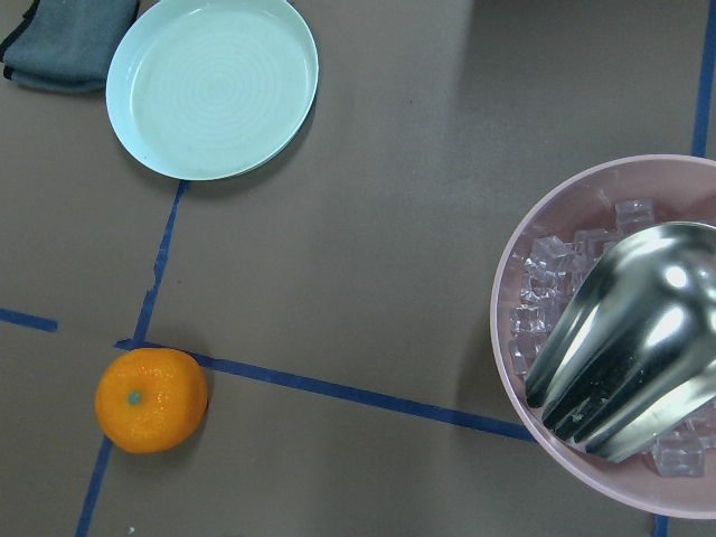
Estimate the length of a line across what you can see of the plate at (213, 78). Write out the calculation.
True span ≈ 18.2 cm
Edges: (106, 90), (314, 90)
Span in pixels = 314 - 106 = 208 px
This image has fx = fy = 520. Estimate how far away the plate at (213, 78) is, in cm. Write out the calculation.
Distance = focal length · true span / span in pixels = 520 · 18.2 / 208 = 45.5 cm
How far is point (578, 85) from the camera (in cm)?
42.0
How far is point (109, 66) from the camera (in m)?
0.457
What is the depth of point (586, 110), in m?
0.414
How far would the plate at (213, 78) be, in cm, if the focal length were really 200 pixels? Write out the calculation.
Distance = focal length · true span / span in pixels = 200 · 18.2 / 208 = 17.5 cm
